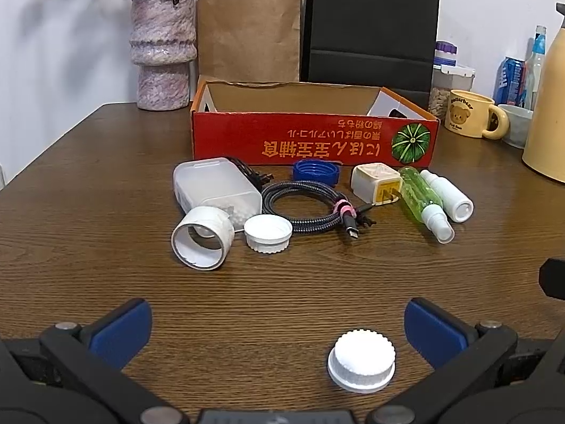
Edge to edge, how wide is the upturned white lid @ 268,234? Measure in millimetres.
40 millimetres.
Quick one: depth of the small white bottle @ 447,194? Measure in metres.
0.405 metres.
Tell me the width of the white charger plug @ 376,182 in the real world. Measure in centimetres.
5.7 centimetres.
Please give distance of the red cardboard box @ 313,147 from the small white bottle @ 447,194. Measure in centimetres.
18.1 centimetres.
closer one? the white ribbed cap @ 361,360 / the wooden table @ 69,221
The white ribbed cap.
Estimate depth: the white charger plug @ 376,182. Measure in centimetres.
40.9 centimetres.
